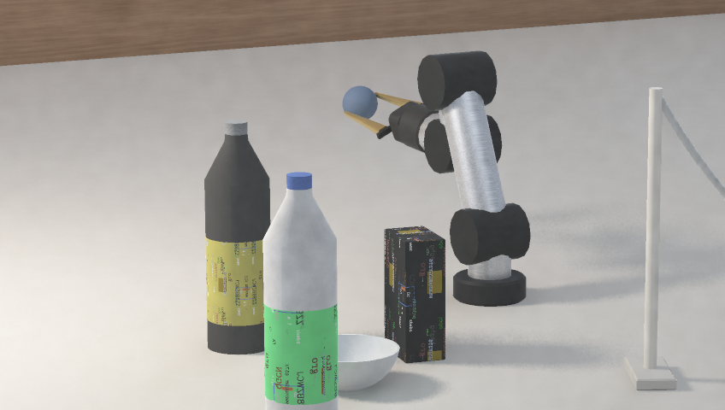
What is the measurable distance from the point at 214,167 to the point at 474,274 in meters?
0.49

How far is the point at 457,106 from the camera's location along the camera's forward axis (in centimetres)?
340.0

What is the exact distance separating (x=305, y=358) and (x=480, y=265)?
685 millimetres

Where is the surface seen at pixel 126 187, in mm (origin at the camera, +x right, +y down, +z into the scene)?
(-432, -32, 4235)

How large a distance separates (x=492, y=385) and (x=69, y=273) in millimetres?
877

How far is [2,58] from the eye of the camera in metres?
5.71

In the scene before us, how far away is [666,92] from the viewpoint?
17.256 feet

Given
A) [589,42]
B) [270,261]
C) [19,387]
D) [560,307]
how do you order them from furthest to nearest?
1. [589,42]
2. [560,307]
3. [19,387]
4. [270,261]

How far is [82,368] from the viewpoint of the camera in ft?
10.04

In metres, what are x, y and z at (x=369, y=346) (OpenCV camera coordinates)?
(0.009, 0.185, 3.027)

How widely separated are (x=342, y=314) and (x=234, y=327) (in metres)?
0.26

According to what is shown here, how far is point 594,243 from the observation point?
377.1 centimetres

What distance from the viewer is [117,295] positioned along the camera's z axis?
11.297 ft

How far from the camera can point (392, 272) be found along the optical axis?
3100 millimetres

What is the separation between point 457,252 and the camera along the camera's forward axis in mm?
3398

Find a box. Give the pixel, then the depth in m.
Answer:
(415,293), 3.060 m

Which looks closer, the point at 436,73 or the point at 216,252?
the point at 216,252

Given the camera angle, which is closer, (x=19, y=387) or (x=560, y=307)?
(x=19, y=387)
